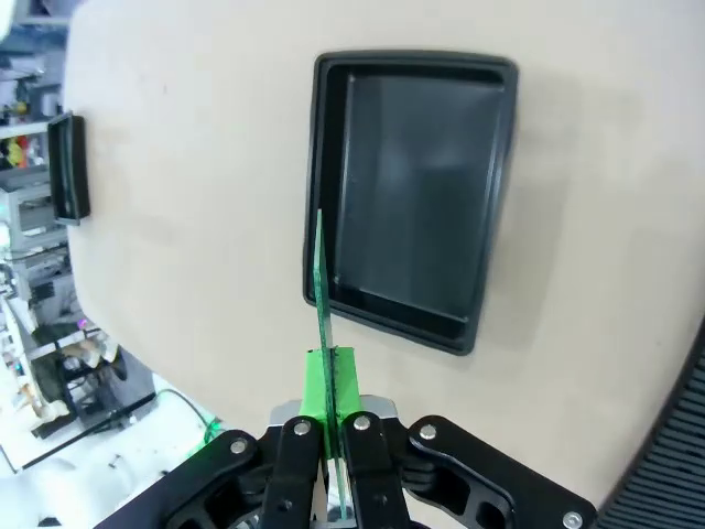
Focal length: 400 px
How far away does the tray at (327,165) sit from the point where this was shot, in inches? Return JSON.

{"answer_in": 11.2}

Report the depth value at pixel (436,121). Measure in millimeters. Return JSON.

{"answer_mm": 254}

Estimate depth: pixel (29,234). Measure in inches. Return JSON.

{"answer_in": 64.9}

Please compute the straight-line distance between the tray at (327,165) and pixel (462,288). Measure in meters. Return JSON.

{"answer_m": 0.131}

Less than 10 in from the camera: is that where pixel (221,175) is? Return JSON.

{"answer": false}

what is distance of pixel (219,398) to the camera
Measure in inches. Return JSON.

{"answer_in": 18.6}

